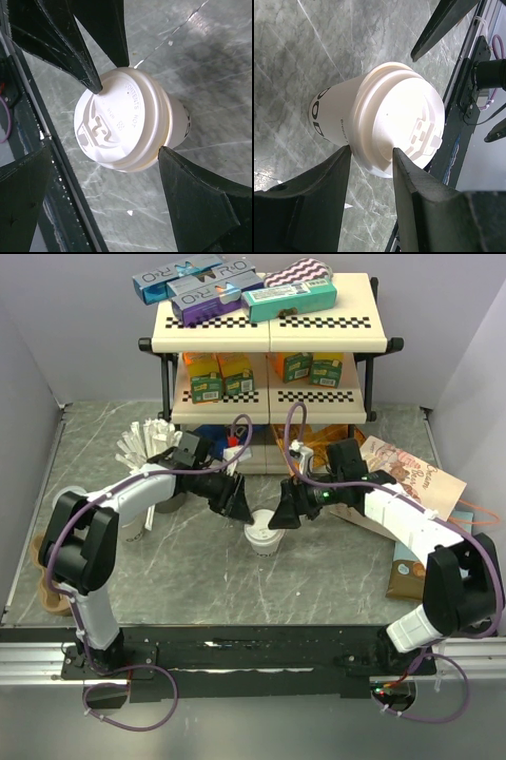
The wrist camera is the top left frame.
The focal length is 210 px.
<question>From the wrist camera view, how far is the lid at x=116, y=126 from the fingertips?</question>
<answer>2.6cm</answer>
